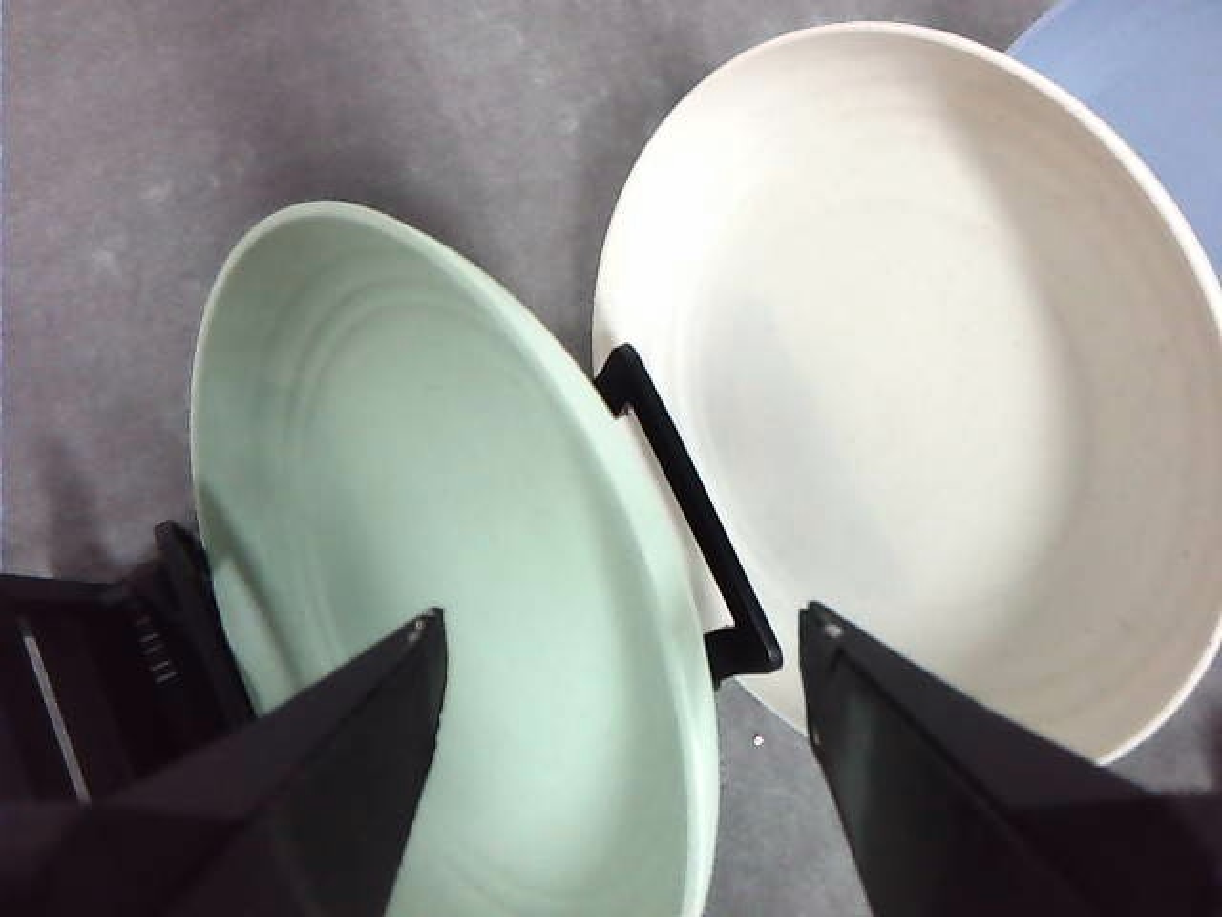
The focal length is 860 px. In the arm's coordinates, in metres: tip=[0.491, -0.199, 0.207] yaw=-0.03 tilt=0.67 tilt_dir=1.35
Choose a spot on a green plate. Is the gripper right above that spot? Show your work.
Green plate: pixel (442, 591)
Going straight down, the gripper lands at: (583, 664)
Error right in the image ≈ -0.034 m
Error up in the image ≈ 0.021 m
Image right, in the arm's axes = (cos(yaw), sin(yaw)) = (cos(-0.03), sin(-0.03)) = (1.000, -0.030)
Image up, in the arm's axes = (-sin(yaw), cos(yaw)) = (0.030, 1.000)
Move = error right · image right + error up · image up = -0.034 · (1.000, -0.030) + 0.021 · (0.030, 1.000) = (-0.033, 0.022) m
Goal = tip + move = (0.491, -0.199) + (-0.033, 0.022) = (0.458, -0.177) m
Distance to move = √((-0.033)² + 0.022²) = 0.040 m
Lined up (within 0.02 m)? 0.040 ≥ 0.02, so no
